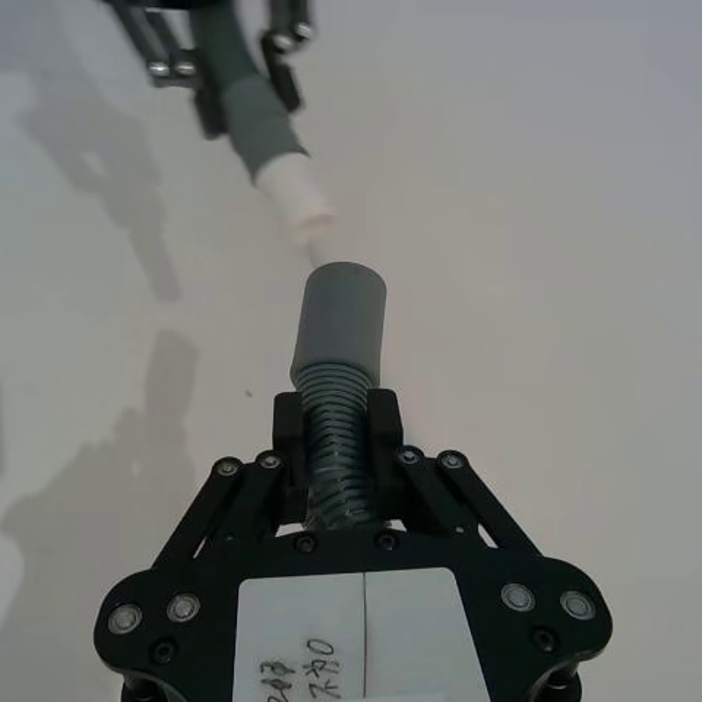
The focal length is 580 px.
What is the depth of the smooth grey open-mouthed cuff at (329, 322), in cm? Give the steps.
Real size ~ 2.5 cm
Edges: (299, 320), (383, 326)
Size in pixels = sqrt((383 - 299)**2 + (326 - 320)**2) = 84 px
Depth = focal length * real size / size in pixels = 580 * 2.5 / 84 = 17.3 cm
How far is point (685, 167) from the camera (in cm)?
37.7
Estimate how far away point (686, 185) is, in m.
0.377
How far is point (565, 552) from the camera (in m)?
0.404
